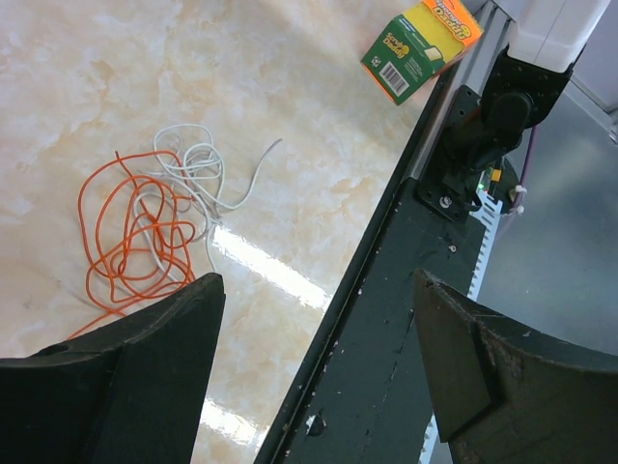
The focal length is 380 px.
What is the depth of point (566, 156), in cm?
55.1
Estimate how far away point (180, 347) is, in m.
0.103
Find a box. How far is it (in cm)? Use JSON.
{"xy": [426, 39], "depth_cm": 39.7}
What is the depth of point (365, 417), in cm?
32.1
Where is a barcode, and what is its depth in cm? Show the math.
Pixel: (389, 72)
Edge pixels: (384, 66), (403, 91)
Size in the image = √((403 - 384)² + (91 - 66)²) = 31 px
Real size ≈ 3.6 cm
Distance = focal length × real size / size in the image = 380 × 3.6 / 31 = 44.1 cm
